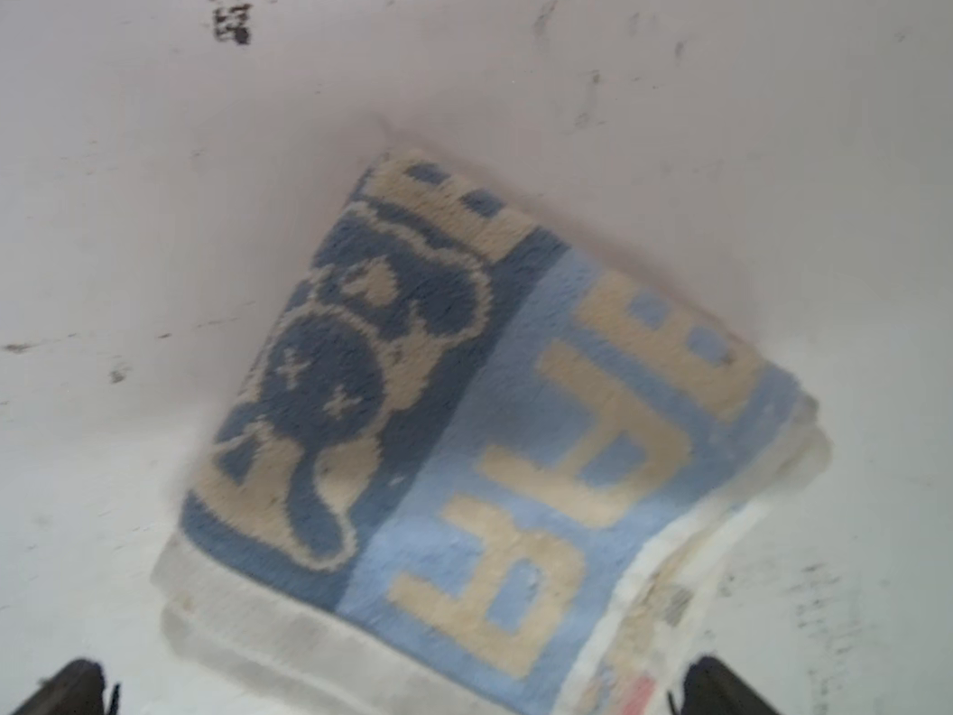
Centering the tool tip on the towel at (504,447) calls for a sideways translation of 1.0 inches right.
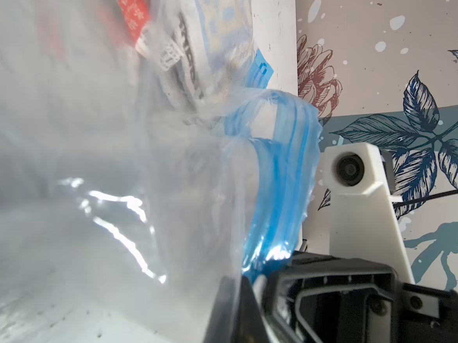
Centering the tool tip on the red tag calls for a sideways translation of 1.9 inches left.
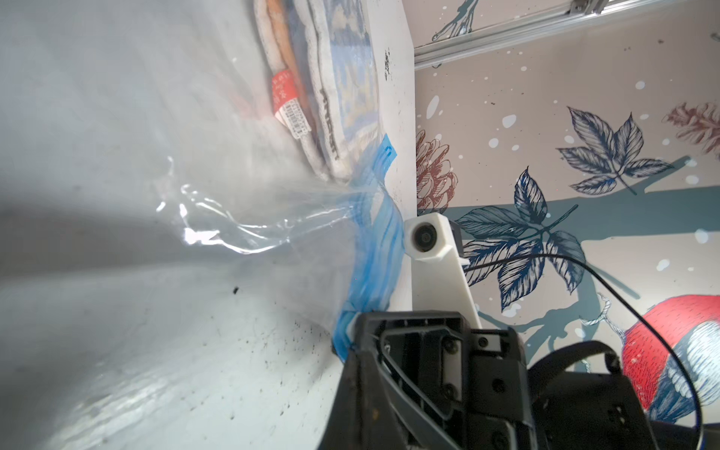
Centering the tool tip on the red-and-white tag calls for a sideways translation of 1.8 inches left.
